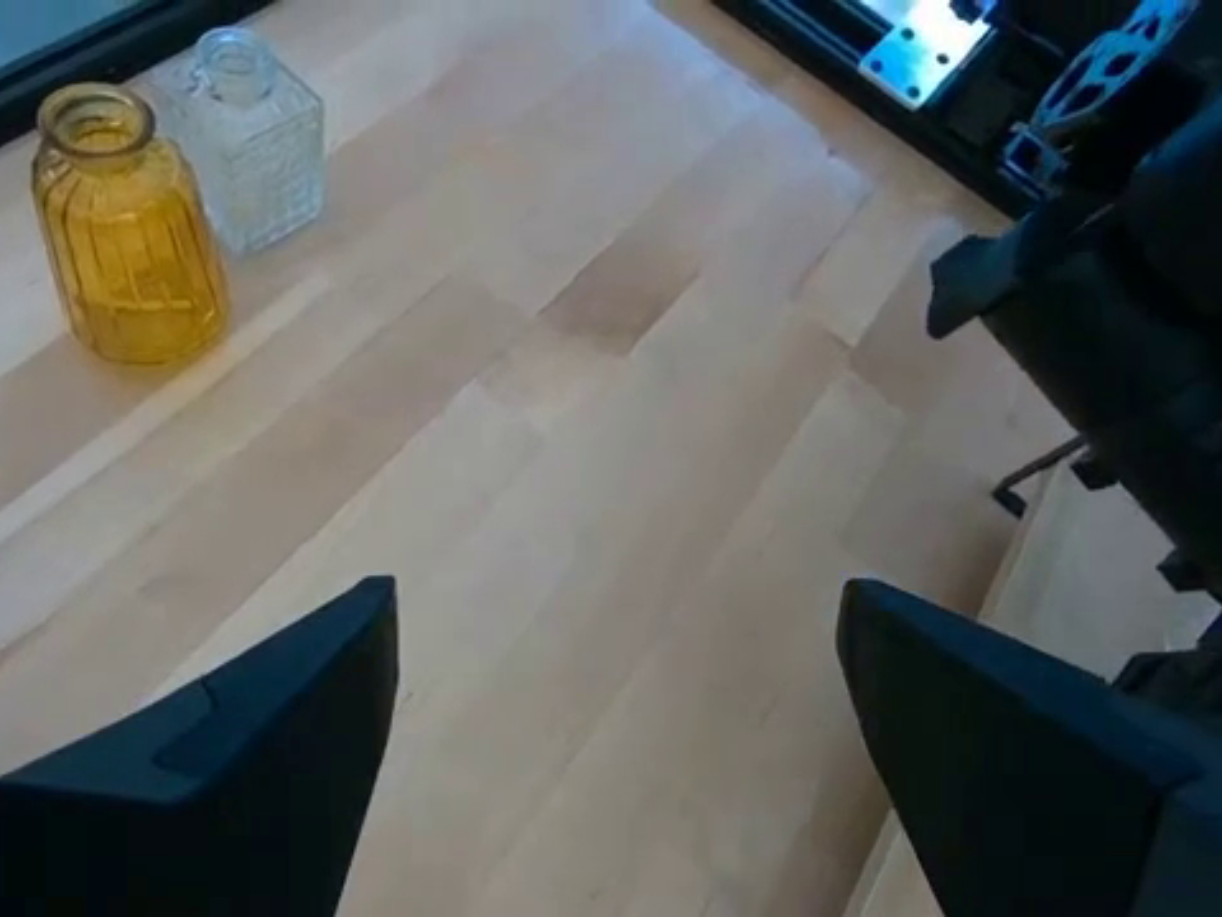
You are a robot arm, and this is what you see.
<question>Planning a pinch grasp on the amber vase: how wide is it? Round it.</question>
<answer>0.06 meters</answer>
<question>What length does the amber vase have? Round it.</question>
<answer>0.11 meters</answer>
